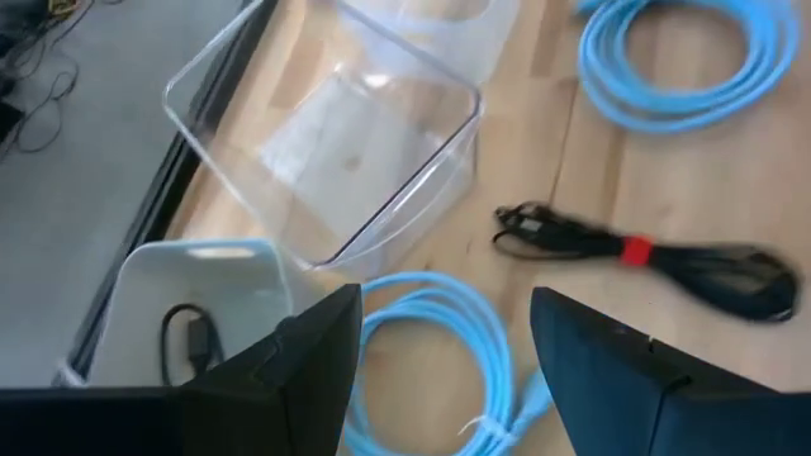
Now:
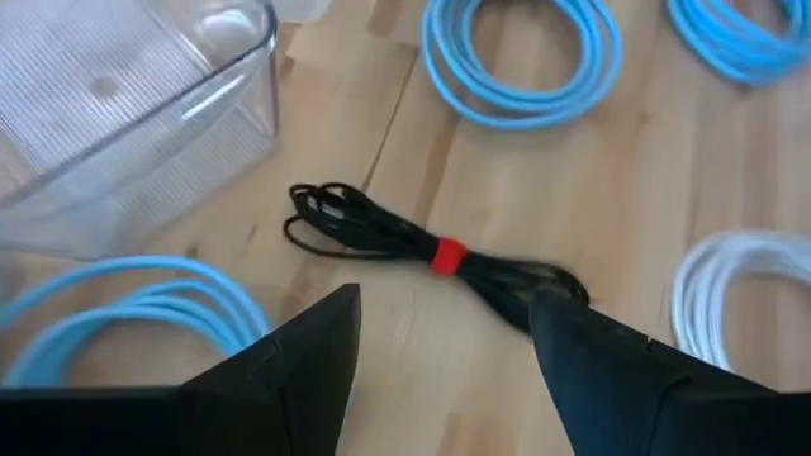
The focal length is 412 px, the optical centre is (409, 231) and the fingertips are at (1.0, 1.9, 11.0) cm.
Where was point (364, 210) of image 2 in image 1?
[554, 222]
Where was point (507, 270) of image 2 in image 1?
[699, 257]
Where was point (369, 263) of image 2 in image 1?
[566, 262]
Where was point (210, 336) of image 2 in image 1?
[452, 324]
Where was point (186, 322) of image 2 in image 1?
[433, 316]
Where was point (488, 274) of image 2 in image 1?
[679, 261]
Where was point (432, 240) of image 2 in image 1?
[618, 239]
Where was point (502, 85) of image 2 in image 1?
[667, 92]
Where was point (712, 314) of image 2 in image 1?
out of view
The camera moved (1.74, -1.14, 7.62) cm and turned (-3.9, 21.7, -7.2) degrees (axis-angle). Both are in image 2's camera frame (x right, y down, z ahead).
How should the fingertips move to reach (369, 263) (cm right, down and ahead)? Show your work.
Match in image 1: (566, 262)
Lens distortion: small
Without the rotation = (566, 262) rotated by (3.9, -21.7, 7.2) degrees = (400, 241)
Parallax in x = 400 - 369 = 31 px
Pixels from centre = 400 - 409 = -9 px
Depth = (focal length * move right - pixels from centre * move ahead) / parallax = (412 * 1.74 - (-9) * 7.62) / 31 = (716.88 - (-68.58)) / 31 = 785.46 / 31 = 25.3 cm
Right of the camera = (x - centre x) * depth / focal length = (369 - 409) * 25.3 / 412 = -2.5 cm
Down from the camera = (y - centre y) * depth / focal length = (263 - 231) * 25.3 / 412 = 2.0 cm
From the fingertips = (right, down, depth) - fingertips = (-2.5, 2.0, 25.3) - (1.0, 1.9, 11.0) = (-3.5, 0.1, 14.3) cm
If I closed now, would that point be between the fingertips? no
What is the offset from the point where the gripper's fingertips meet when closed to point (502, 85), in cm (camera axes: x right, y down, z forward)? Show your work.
Match in image 1: (667, 92)
Lens distortion: small
Without the rotation = (667, 92) rotated by (3.9, -21.7, 7.2) degrees = (502, 103)
Parallax in y = 103 - 85 = 18 px
Pixels from centre = 103 - 231 = -128 px
Depth = (focal length * move down - pixels from centre * move ahead) / parallax = (412 * (-1.14) - (-128) * 7.62) / 18 = (-469.68 - (-975.36)) / 18 = 505.68 / 18 = 28.1 cm
Right of the camera = (x - centre x) * depth / focal length = (502 - 409) * 28.1 / 412 = 6.3 cm
Down from the camera = (y - centre y) * depth / focal length = (85 - 231) * 28.1 / 412 = -10.0 cm
From the fingertips = (right, down, depth) - fingertips = (6.3, -10.0, 28.1) - (1.0, 1.9, 11.0) = (5.3, -11.9, 17.1) cm
If I closed now, would that point be between the fingertips? no
